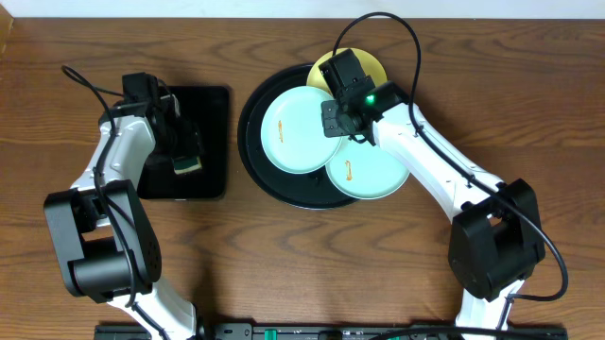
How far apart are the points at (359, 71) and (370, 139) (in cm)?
11.0
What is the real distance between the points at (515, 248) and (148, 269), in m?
0.415
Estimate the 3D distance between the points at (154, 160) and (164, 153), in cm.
4.3
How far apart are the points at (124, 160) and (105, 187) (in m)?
0.062
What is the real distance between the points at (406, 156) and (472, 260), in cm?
15.4
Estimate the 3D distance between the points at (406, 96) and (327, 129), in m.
0.211
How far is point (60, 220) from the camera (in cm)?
46.2
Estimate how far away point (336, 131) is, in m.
0.778
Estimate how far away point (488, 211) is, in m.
0.496
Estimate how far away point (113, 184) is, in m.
0.476
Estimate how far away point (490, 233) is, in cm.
46.0
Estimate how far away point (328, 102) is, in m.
0.773
